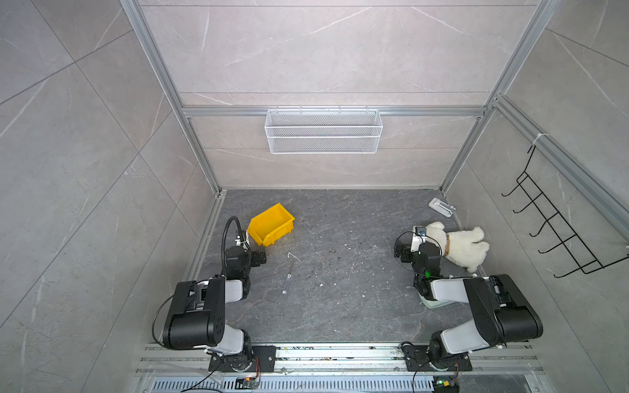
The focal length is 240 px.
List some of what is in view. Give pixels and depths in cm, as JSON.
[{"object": "white wire mesh basket", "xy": [301, 134], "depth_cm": 102.9}]
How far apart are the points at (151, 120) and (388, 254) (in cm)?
99.8
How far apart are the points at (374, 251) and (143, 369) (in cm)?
88.2
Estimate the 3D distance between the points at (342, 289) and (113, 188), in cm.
77.8
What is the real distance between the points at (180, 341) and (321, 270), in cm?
57.4
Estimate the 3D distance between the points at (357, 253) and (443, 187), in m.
0.631
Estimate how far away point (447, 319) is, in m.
0.832
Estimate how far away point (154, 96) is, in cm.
81.7
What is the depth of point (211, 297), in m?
0.476
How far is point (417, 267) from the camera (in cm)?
78.0
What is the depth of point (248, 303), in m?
0.870
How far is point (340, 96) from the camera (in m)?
0.908
